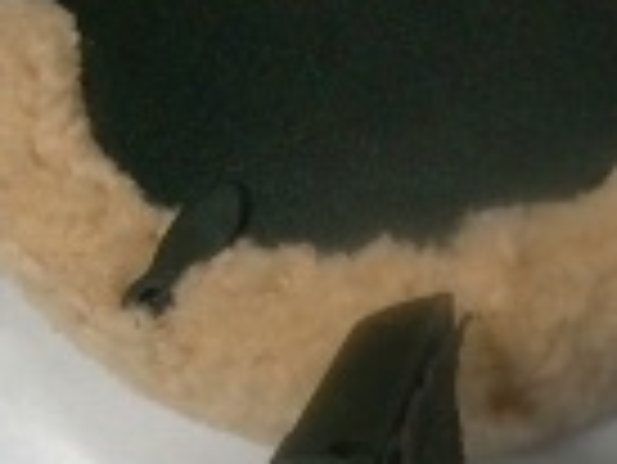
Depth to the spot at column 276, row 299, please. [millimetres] 99 millimetres
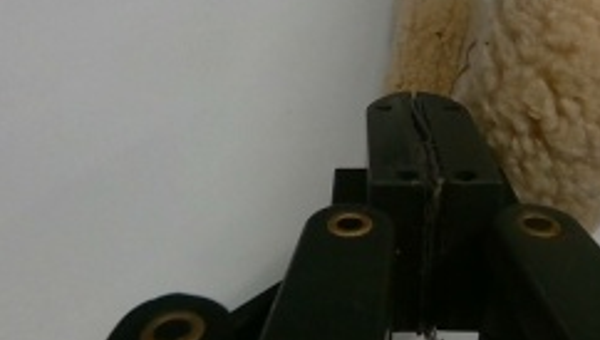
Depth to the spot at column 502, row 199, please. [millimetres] 79 millimetres
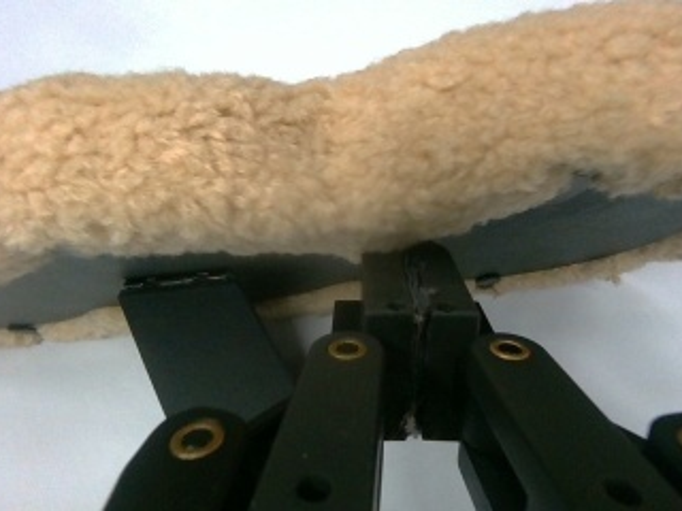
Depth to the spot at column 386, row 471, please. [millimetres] 154 millimetres
